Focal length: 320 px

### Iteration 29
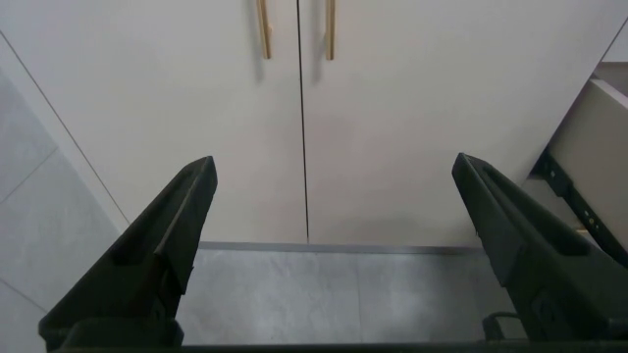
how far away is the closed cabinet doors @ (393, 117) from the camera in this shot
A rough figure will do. 505 mm
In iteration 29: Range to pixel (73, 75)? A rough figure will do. 466 mm

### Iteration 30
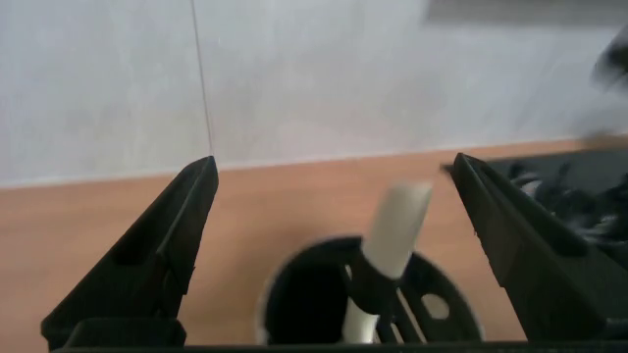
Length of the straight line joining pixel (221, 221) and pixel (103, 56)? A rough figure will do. 336 mm
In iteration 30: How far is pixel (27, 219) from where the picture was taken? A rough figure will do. 492 mm
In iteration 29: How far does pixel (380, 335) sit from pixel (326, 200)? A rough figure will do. 344 mm
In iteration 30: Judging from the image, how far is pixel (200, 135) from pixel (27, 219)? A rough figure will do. 313 mm
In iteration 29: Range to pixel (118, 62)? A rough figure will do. 449 mm
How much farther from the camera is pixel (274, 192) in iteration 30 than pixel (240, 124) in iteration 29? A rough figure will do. 105 mm
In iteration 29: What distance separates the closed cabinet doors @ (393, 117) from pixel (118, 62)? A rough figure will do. 416 mm
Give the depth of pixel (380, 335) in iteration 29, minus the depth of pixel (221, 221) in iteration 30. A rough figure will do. 172 mm
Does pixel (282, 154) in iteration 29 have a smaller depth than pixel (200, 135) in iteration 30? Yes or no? yes
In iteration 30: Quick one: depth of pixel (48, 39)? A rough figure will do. 489 mm
